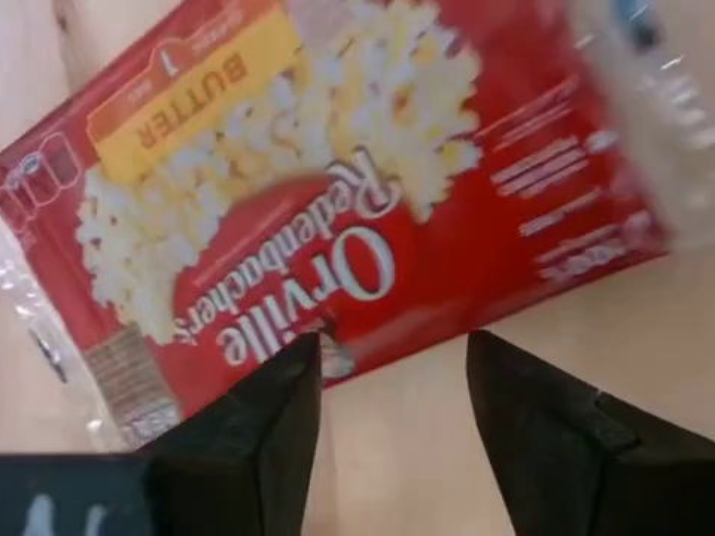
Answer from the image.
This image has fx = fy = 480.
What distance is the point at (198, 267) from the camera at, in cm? Roughly 13.1 centimeters
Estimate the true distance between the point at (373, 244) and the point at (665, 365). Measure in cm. Roughly 8.4 centimeters
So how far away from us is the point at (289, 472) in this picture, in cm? Roughly 7.5 centimeters
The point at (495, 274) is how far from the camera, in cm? Roughly 11.3 centimeters
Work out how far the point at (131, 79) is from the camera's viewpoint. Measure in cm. Roughly 12.6 centimeters
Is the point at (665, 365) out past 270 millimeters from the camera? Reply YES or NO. NO
